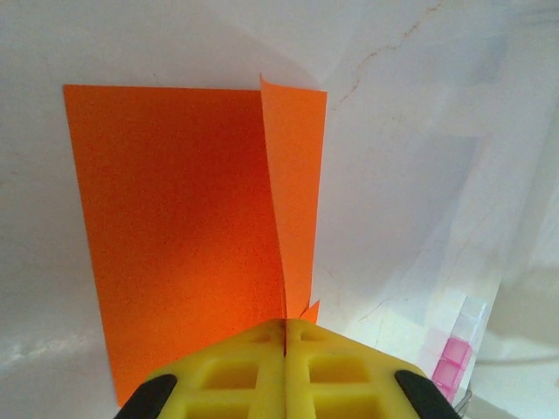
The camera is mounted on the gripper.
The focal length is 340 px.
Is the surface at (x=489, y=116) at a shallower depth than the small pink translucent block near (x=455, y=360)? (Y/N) Y
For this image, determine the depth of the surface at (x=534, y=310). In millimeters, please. 610 millimeters
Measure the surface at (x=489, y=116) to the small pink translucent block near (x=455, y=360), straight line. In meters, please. 0.280 meters
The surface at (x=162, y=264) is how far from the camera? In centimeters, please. 11.2 centimeters
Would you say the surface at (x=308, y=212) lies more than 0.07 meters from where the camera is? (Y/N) Y
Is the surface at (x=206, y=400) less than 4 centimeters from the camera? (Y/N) N
